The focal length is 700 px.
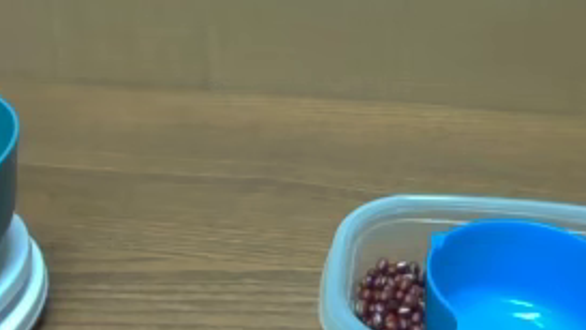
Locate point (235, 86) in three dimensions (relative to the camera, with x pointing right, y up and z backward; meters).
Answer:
(-0.053, 0.074, -0.648)

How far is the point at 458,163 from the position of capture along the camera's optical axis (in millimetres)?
523

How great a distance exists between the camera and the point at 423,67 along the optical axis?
1.993ft

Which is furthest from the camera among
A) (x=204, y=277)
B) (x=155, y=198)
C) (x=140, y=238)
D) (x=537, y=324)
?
(x=155, y=198)

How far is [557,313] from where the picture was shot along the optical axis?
0.319 metres

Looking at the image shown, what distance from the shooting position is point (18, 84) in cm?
66.2

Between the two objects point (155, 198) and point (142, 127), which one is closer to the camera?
point (155, 198)

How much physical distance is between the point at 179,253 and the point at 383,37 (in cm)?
28.0

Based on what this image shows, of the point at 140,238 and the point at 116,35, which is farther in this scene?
the point at 116,35

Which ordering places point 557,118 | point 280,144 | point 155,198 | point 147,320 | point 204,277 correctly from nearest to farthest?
point 147,320
point 204,277
point 155,198
point 280,144
point 557,118

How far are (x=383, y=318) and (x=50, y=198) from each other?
0.271 m

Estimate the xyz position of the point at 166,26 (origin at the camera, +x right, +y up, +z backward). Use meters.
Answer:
(-0.113, 0.126, -0.631)

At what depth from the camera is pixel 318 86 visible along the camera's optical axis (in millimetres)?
634

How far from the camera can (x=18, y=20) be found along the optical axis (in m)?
0.655

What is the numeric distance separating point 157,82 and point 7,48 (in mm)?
147

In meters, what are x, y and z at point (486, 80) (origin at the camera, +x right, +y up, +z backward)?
(0.171, 0.075, -0.603)

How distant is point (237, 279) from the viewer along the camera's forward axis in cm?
40.8

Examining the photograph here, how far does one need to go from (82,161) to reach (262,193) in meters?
0.144

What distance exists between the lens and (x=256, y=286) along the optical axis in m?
0.402

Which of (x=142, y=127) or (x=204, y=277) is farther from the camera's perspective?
(x=142, y=127)

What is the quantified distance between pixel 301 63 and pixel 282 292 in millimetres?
281

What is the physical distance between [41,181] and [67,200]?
0.035m

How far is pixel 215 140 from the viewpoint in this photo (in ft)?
1.842
